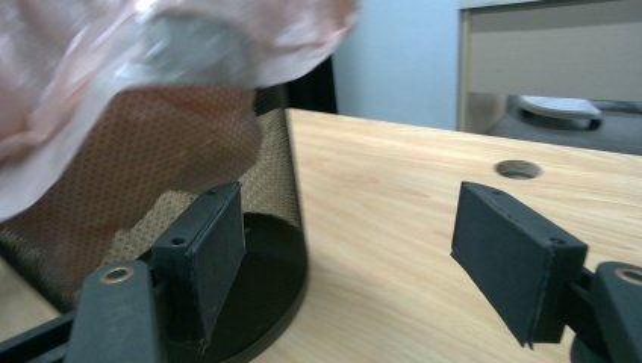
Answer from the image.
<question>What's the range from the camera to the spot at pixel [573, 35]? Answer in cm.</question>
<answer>About 115.6 cm</answer>
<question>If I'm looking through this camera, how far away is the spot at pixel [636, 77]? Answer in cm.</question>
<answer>About 109.8 cm</answer>
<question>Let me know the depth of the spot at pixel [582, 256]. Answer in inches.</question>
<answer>About 2.6 in</answer>
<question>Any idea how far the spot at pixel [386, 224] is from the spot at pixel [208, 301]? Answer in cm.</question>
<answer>About 29.5 cm</answer>
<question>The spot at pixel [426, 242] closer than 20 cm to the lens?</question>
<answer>No</answer>
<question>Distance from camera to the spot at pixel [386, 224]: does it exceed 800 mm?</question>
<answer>No</answer>
